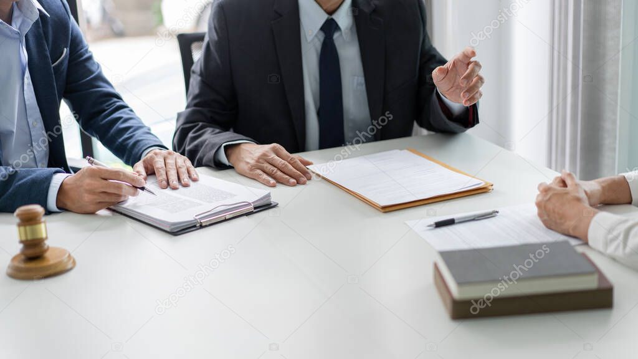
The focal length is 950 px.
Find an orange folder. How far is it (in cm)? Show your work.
Pixel: (423, 201)
Edges: (315, 172), (493, 185)
Span in pixels = √((493 − 315)² + (185 − 172)²) = 178 px
True span ≈ 30.0 cm
Distance = focal length × true span / span in pixels = 950 × 30.0 / 178 = 160.1 cm
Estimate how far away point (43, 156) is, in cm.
197.9
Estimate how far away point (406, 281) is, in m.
1.31
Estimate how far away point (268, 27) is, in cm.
203.1
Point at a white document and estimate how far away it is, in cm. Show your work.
Pixel: (490, 230)
Edges: (412, 229), (579, 240)
Span in pixels = √((579 − 412)² + (240 − 229)²) = 167 px
True span ≈ 25.4 cm
Distance = focal length × true span / span in pixels = 950 × 25.4 / 167 = 144.5 cm
